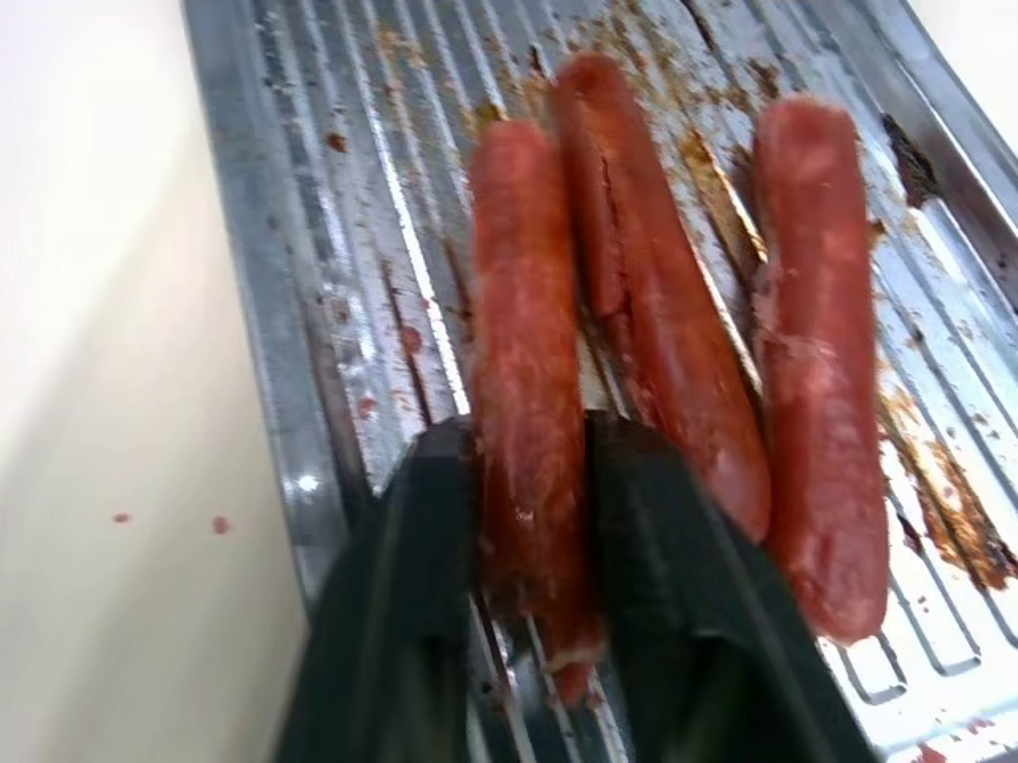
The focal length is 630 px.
Operator: What's the minimum gripper opening that fits around the sausage?
Robot: Probably around 16 millimetres.
Operator: What's the real length of the sausage, longest dimension?
Robot: It measures roughly 87 millimetres.
Operator: i need the depth for the sausage
Robot: Depth: 88 millimetres.
